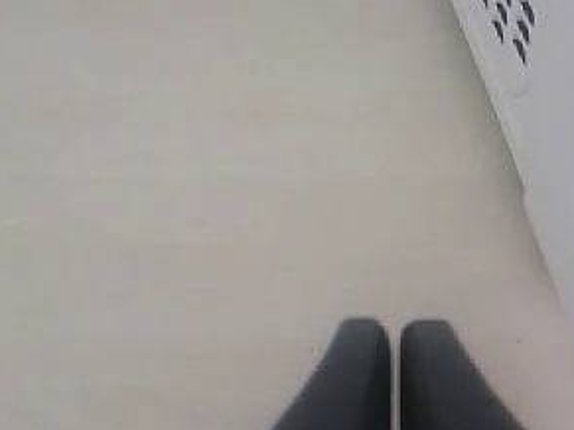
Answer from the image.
Q: Tell me how far into the scene the surface at (219,411) sits, measured from the camera.
A: 35.1 centimetres.
Q: distance the surface at (32,346) and the surface at (223,312)
A: 7.0 centimetres.
Q: What's the depth of the surface at (119,227) in this frame?
A: 43.4 centimetres.
